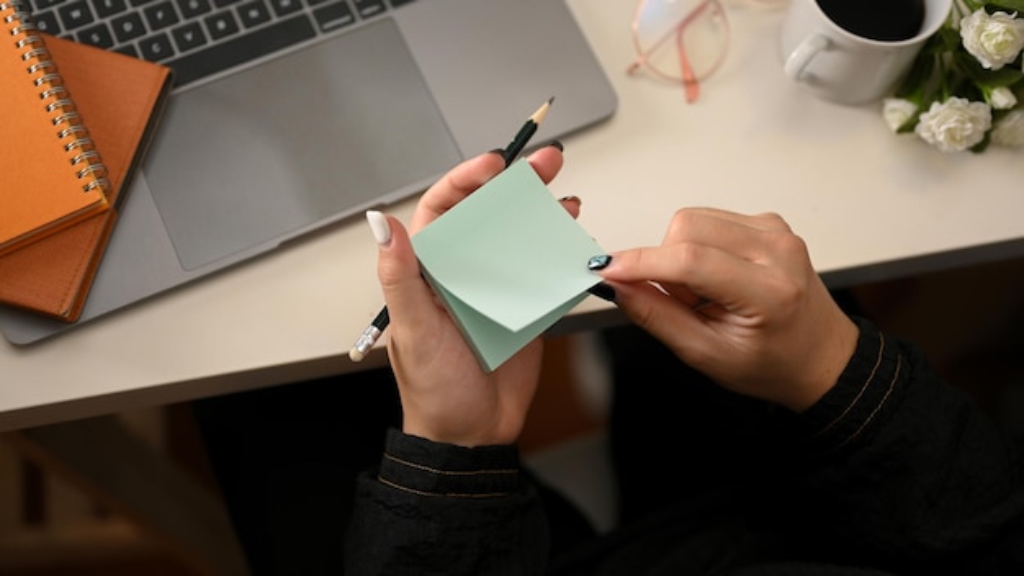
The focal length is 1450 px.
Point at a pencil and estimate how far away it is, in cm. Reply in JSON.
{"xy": [509, 159], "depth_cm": 73.3}
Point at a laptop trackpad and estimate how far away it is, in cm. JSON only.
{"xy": [295, 146], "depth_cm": 80.1}
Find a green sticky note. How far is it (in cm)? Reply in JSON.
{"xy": [506, 262], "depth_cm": 69.2}
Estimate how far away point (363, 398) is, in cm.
94.3
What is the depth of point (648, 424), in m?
0.96
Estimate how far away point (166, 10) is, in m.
0.82
